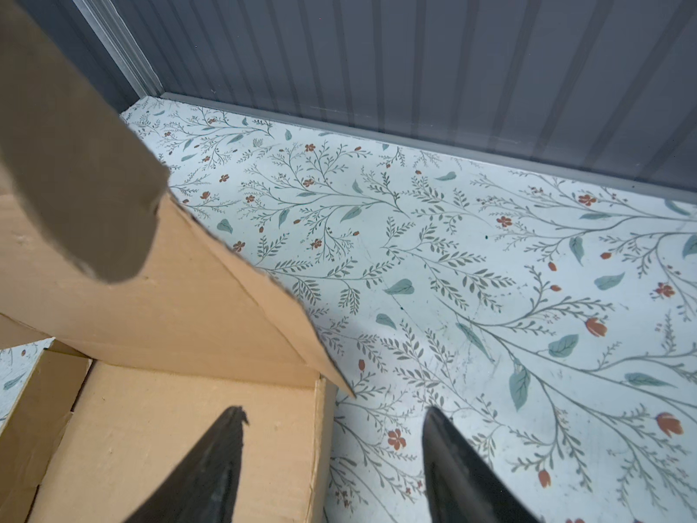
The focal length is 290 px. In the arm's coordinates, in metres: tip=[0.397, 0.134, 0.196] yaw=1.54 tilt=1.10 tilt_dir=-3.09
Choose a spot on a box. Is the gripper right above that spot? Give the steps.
Box: pixel (18, 256)
Where the gripper would land: (365, 459)
Error right in the image ≈ -0.156 m
Error up in the image ≈ 0.073 m
Image right, in the arm's axes = (cos(yaw), sin(yaw)) = (cos(1.54), sin(1.54)) = (0.031, 1.000)
Image up, in the arm's axes = (-sin(yaw), cos(yaw)) = (-1.000, 0.031)
Move = error right * image right + error up * image up = -0.156 * (0.031, 1.000) + 0.073 * (-1.000, 0.031) = (-0.078, -0.154) m
Goal = tip + move = (0.397, 0.134) + (-0.078, -0.154) = (0.319, -0.020) m
Length of the move = sqrt((-0.078)^2 + (-0.154)^2) = 0.173 m
Lined up (within 0.02 m)? 0.173 >= 0.02, so no
